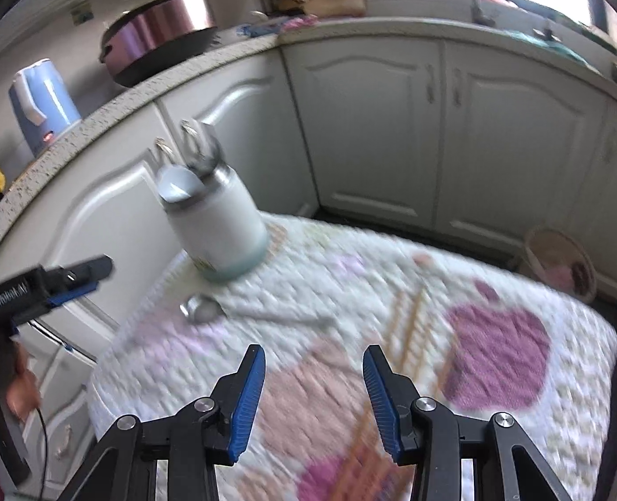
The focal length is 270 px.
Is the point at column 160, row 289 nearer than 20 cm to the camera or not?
No
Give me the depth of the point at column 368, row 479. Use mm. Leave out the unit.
151
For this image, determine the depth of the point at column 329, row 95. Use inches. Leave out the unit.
28.6
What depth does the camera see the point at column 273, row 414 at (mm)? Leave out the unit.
205
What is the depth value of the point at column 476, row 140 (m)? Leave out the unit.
0.592
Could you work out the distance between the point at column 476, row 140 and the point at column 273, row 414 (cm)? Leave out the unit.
76.5
